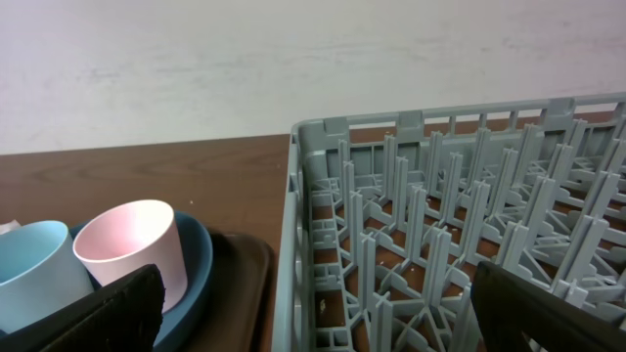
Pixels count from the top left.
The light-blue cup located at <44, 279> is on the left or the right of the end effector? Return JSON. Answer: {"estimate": "left"}
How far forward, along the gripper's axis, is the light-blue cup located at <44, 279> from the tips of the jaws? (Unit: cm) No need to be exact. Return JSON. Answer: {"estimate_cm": 10}
